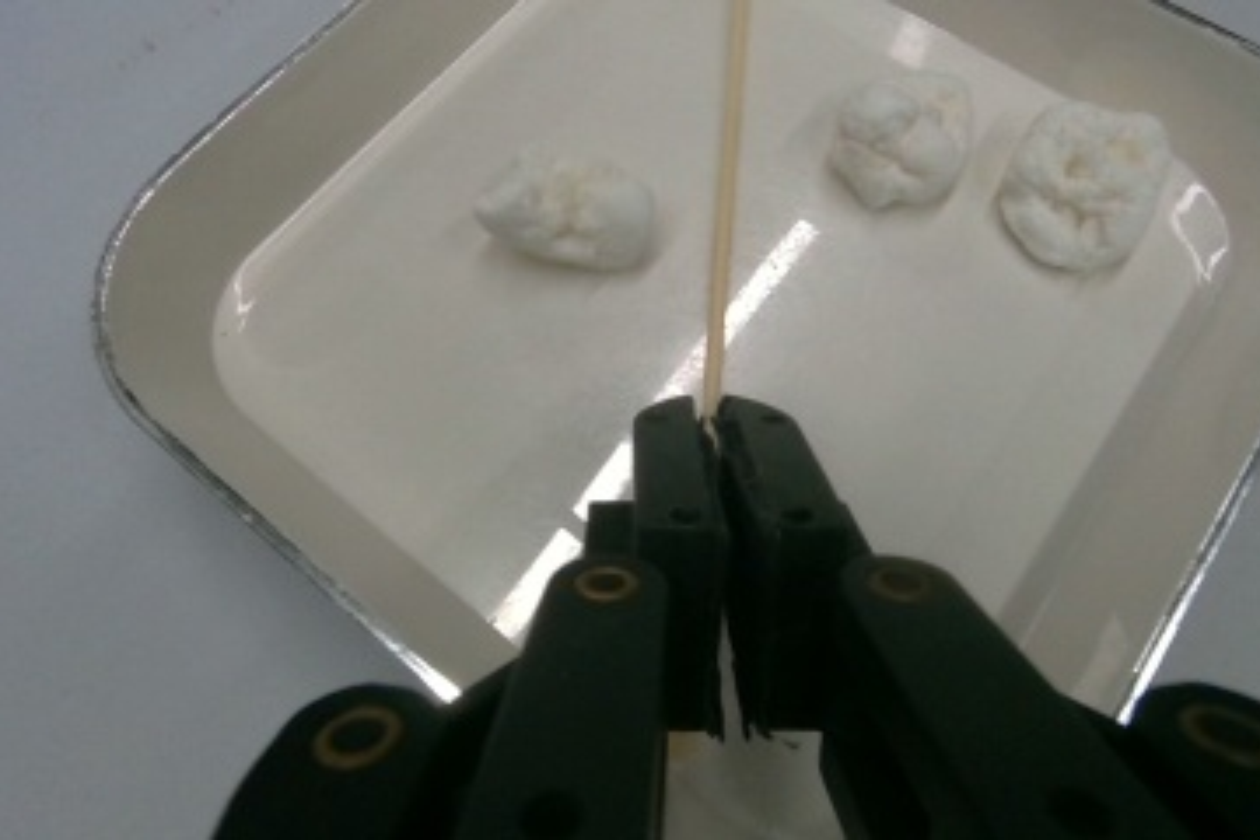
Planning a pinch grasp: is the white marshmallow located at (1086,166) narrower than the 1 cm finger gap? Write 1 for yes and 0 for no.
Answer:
0
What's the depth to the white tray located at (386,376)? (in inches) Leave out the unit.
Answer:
4.8
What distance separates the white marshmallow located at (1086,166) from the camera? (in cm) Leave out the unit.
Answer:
12.1
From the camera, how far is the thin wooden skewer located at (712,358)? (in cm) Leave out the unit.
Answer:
12.1
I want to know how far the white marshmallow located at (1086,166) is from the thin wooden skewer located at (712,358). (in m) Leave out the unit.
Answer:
0.068
